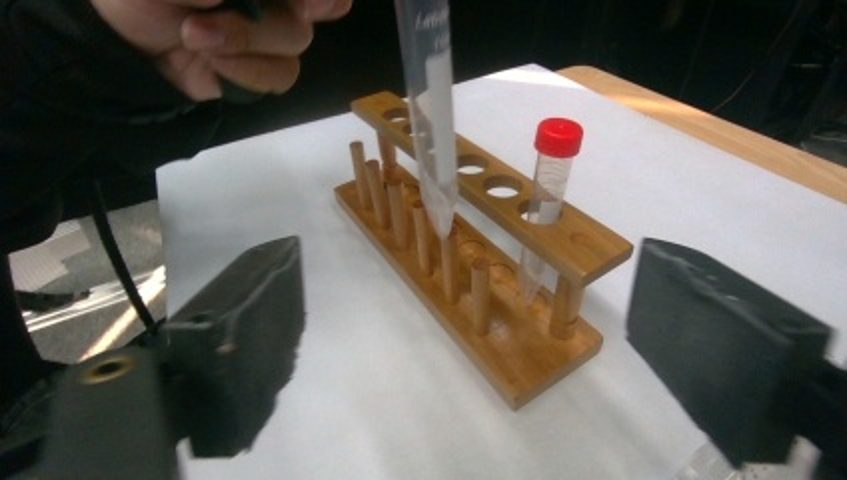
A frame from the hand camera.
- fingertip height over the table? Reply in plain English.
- The tips are 14.8 centimeters up.
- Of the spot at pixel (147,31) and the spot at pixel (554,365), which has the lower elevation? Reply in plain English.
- It's the spot at pixel (554,365).
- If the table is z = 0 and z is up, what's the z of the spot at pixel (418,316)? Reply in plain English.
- It's 0.0 centimeters up.
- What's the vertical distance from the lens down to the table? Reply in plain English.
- The camera is at 22.7 centimeters.
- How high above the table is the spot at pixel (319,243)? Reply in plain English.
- It's 0.0 centimeters up.
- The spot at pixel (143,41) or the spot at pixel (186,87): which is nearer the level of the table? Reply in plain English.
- The spot at pixel (186,87) is lower.
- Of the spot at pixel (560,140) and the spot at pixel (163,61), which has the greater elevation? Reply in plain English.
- The spot at pixel (163,61) is higher.
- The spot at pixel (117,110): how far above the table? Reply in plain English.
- It's 13.6 centimeters up.
